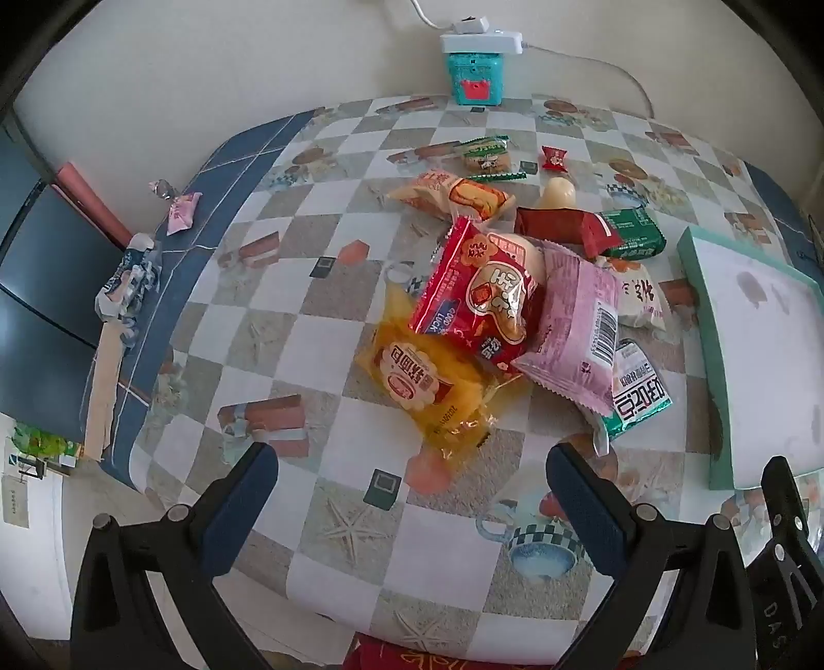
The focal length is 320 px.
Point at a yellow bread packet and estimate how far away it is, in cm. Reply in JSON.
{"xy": [453, 399], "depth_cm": 16.5}
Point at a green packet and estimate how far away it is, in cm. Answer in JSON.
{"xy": [639, 394], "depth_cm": 16.2}
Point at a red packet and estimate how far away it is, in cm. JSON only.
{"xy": [479, 299], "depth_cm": 15.9}
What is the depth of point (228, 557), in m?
0.062
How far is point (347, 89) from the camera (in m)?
0.423
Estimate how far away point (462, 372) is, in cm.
17.6
